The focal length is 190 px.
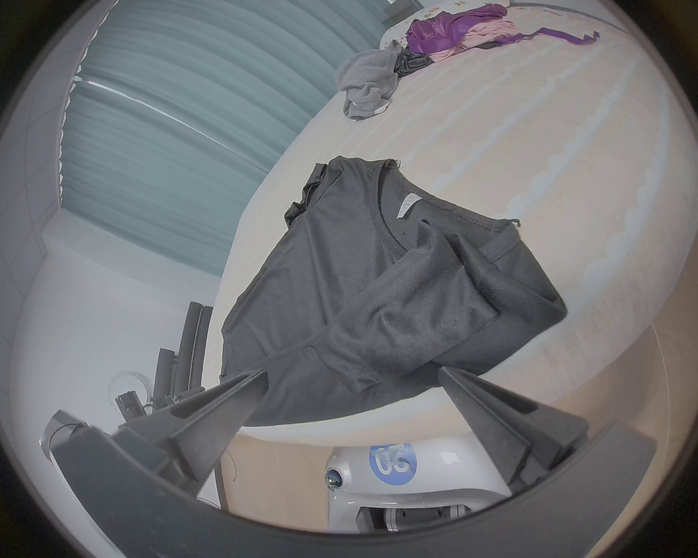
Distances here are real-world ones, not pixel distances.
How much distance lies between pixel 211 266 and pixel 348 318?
2629 mm

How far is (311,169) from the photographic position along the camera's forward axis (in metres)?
0.46

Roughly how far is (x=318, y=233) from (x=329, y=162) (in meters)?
0.17

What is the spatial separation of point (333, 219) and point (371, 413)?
0.25 metres

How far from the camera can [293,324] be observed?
258mm

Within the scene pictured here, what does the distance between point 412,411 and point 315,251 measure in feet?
0.73

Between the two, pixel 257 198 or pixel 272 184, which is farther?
pixel 257 198

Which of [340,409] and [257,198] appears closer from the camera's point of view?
[340,409]

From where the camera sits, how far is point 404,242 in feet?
0.57

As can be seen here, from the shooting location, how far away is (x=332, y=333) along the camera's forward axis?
17.3cm

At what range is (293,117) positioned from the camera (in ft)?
3.68

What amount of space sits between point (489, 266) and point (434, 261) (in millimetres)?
36

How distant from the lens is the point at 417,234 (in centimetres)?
15.1

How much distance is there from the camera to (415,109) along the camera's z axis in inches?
9.36

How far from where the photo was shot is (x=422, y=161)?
0.637 feet

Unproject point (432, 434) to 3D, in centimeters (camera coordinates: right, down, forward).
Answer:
(6.0, 11.3, 10.5)

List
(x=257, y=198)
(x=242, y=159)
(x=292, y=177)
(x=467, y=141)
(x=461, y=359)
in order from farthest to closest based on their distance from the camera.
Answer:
(x=242, y=159)
(x=257, y=198)
(x=292, y=177)
(x=467, y=141)
(x=461, y=359)

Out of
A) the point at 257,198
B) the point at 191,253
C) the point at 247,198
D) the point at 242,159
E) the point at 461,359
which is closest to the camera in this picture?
the point at 461,359

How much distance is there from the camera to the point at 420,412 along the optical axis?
0.11 metres

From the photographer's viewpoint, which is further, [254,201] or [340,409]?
[254,201]

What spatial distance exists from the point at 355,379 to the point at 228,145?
1821 mm

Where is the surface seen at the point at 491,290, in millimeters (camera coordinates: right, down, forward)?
(86, 7, 97)

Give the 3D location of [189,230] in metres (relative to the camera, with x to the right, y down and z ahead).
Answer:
(-1.738, -0.527, 1.639)
